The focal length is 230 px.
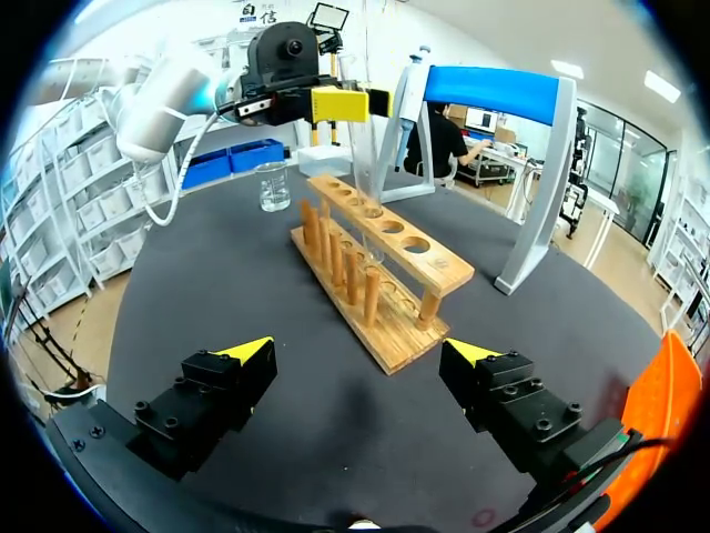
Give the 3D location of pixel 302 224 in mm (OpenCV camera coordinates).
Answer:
(-93, -56, 371)

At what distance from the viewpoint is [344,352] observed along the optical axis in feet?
0.625

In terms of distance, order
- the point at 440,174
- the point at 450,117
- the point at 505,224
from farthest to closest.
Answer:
the point at 450,117, the point at 440,174, the point at 505,224

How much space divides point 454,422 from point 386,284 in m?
0.150

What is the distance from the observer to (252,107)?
154mm

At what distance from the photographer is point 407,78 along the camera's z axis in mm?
284

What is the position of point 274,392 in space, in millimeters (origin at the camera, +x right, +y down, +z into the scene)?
(-68, 106, 156)

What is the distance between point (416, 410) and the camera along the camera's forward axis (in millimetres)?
146

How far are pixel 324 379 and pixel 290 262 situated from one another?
164 mm

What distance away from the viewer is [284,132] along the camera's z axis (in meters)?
2.014

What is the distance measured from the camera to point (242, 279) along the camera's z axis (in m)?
0.264

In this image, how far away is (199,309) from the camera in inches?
8.62

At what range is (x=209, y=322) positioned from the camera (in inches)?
8.12

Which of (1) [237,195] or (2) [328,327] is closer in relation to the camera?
(2) [328,327]

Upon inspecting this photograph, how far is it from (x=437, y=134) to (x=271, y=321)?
1742 millimetres

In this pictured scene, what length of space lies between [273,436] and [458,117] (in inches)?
138.77

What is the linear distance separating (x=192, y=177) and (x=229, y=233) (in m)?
1.476

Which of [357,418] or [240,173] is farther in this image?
[240,173]

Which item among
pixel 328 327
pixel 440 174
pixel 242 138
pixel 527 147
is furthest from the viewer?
pixel 527 147

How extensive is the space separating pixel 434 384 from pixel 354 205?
179mm

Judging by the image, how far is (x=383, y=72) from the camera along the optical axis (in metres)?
2.083

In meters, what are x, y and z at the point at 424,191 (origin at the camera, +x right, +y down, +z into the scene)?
(0.140, -0.147, 0.480)
